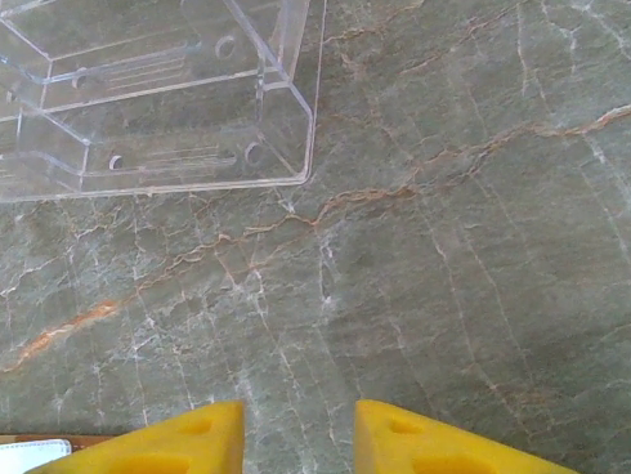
Camera-to-spot at (x=13, y=423) range?
A) 298mm B) 186mm
B)
How far is the spot at (x=65, y=269) from where the picture was taken?
A) 191mm B) 670mm C) 102mm D) 358mm
A)
Length of the straight line joining the spot at (x=222, y=374) and the spot at (x=13, y=423)?
A) 12mm B) 23mm C) 48mm D) 97mm
D)
